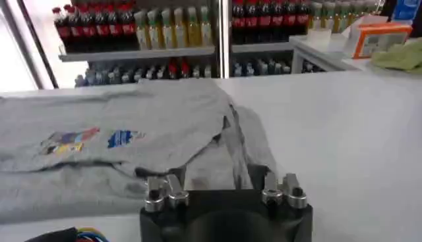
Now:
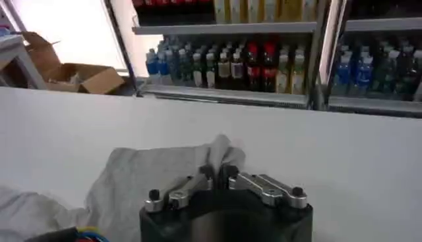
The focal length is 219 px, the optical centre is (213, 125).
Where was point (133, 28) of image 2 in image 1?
[60, 56]
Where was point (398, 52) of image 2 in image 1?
[267, 65]
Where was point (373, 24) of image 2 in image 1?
[248, 47]
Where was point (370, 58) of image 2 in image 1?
[253, 70]
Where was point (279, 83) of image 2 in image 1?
hidden
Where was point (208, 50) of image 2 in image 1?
[135, 72]
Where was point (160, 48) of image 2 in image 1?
[89, 74]
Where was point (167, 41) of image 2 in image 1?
[93, 68]
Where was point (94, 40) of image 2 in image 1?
out of view
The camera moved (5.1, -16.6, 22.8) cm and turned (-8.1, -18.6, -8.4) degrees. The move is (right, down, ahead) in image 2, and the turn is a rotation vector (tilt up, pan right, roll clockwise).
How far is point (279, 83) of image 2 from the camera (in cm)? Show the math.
Match in image 1: hidden, so can't triangulate
Depth by eye ≈ 105.3 cm
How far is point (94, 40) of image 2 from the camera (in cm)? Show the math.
Match in image 1: out of view, so can't triangulate
Depth by eye ≈ 209.4 cm
